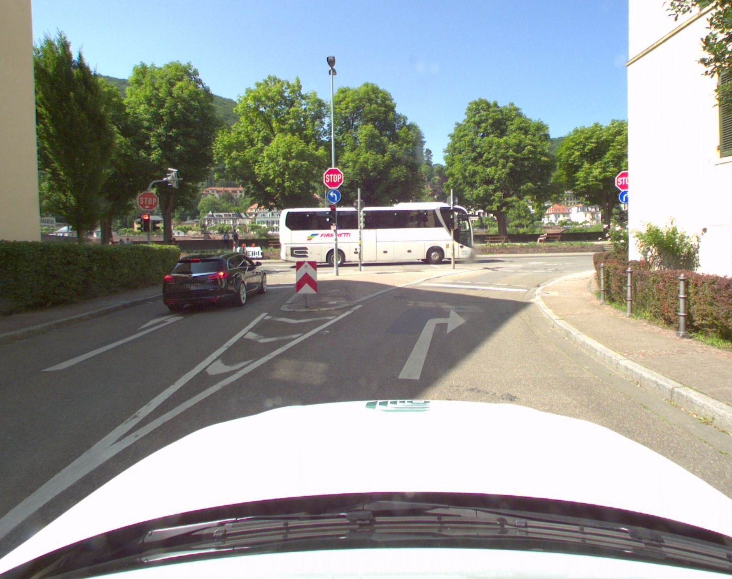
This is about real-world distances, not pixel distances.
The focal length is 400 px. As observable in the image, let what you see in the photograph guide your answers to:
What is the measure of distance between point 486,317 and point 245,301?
21.2 feet

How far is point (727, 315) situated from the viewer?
4720 mm

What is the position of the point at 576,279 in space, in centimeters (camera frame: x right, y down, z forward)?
(808, -39, 1475)

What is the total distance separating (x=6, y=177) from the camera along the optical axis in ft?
37.9

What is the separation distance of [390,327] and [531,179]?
126 ft

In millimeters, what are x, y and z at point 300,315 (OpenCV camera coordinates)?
(-1422, 531, 9110)

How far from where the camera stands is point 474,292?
1239cm

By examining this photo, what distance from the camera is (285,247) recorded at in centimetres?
2376

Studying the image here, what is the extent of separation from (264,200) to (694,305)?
36.0 metres

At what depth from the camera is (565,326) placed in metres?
6.81

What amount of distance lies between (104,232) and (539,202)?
41.2 metres

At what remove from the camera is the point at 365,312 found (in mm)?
9113

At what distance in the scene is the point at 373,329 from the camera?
7.49 m

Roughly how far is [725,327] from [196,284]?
396 inches

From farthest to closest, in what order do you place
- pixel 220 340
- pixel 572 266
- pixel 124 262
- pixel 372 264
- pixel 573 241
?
pixel 573 241 > pixel 372 264 > pixel 572 266 > pixel 124 262 > pixel 220 340

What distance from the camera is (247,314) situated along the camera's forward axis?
9.56 meters

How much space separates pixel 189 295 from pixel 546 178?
3744cm

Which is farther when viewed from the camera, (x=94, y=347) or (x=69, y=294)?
(x=69, y=294)

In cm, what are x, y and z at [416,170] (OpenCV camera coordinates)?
(505, -1142, 3778)

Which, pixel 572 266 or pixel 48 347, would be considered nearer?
pixel 48 347

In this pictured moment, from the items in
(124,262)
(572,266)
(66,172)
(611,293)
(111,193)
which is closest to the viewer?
(611,293)

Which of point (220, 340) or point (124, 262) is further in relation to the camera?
point (124, 262)

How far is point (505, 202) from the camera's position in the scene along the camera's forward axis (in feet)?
120
